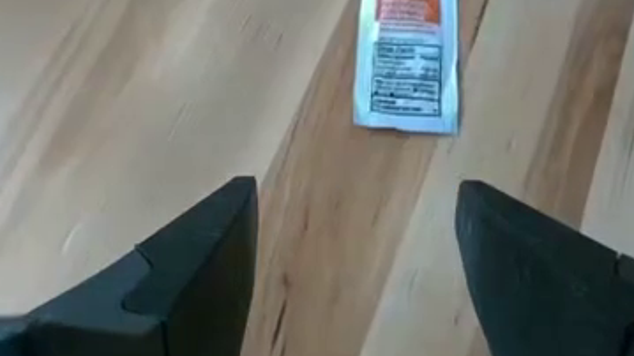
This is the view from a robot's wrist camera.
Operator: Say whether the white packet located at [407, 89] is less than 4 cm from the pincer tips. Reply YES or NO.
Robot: NO
